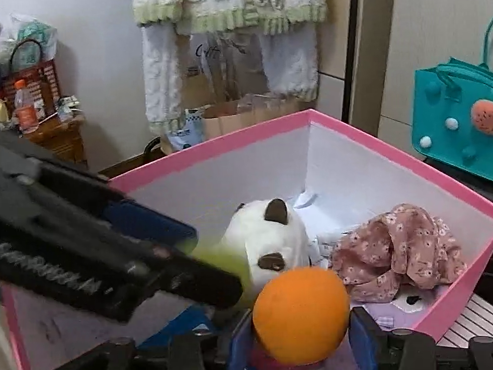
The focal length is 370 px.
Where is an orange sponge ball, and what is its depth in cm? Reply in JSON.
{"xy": [302, 310], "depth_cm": 13.0}
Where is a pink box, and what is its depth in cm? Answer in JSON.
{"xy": [354, 177], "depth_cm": 33.0}
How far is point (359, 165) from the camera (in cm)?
32.0
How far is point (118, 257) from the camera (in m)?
0.11
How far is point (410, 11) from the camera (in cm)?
79.2
